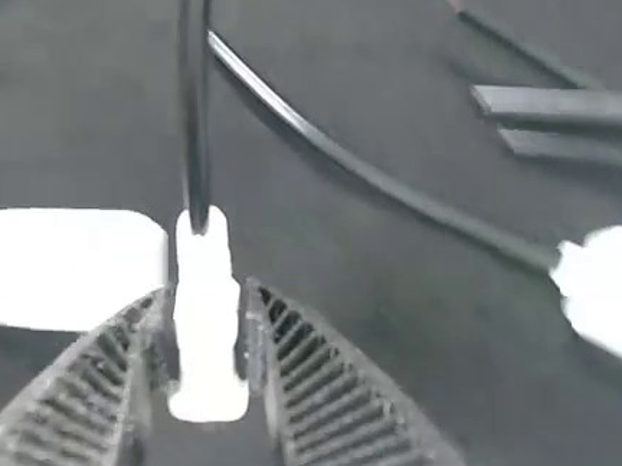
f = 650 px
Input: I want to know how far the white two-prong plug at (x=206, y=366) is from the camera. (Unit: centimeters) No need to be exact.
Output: 12
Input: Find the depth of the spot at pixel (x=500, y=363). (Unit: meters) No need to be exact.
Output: 0.20
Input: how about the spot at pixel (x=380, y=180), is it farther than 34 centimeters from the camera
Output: Nope
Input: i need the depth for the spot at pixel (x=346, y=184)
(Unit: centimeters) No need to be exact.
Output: 20
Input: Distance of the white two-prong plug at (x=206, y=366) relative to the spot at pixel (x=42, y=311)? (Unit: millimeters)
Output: 67
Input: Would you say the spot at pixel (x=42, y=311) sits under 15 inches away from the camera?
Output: Yep
